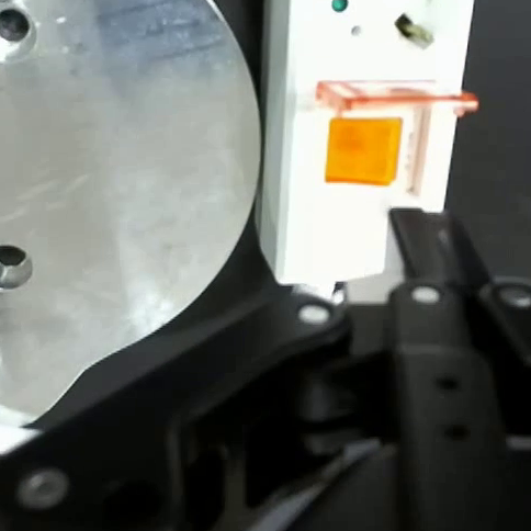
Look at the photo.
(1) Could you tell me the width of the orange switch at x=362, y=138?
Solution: 2.0 centimeters.
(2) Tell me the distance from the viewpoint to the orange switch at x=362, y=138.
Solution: 22.2 centimeters.
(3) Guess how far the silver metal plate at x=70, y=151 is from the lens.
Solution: 23.0 centimeters.
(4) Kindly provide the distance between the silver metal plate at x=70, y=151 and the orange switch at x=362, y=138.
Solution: 8.3 centimeters.
